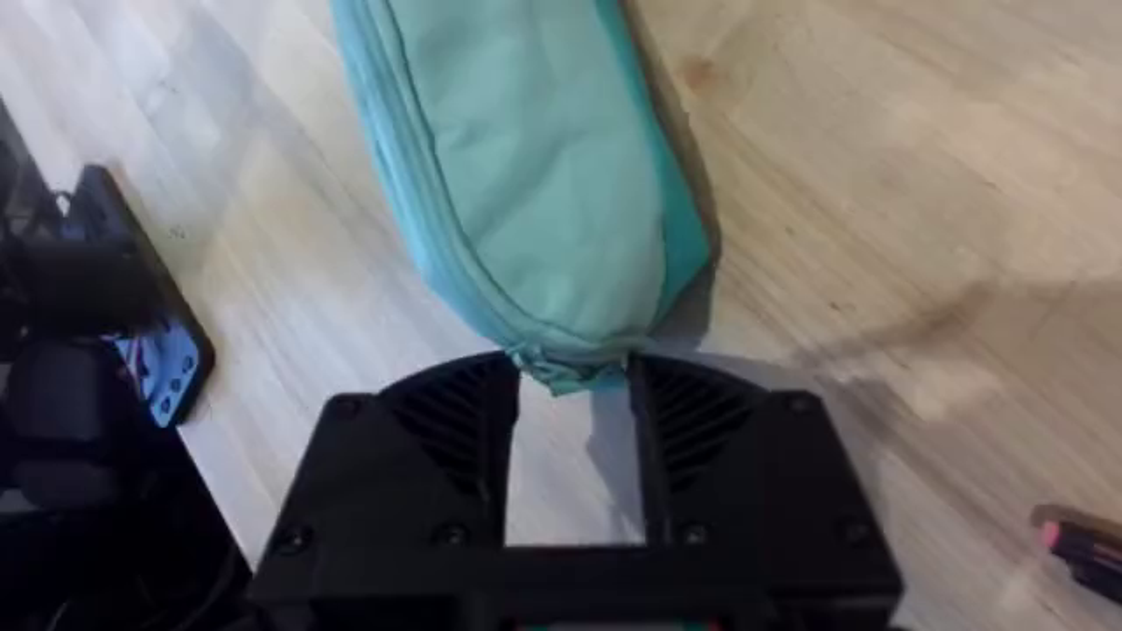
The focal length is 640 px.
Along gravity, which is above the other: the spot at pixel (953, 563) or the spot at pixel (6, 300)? The spot at pixel (6, 300).
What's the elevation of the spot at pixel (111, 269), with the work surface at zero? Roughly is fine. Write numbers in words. Three centimetres.
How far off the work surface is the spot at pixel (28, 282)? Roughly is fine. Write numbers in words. Seven centimetres.
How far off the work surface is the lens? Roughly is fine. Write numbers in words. Twenty-two centimetres.
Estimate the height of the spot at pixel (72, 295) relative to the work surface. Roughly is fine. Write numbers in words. Five centimetres.
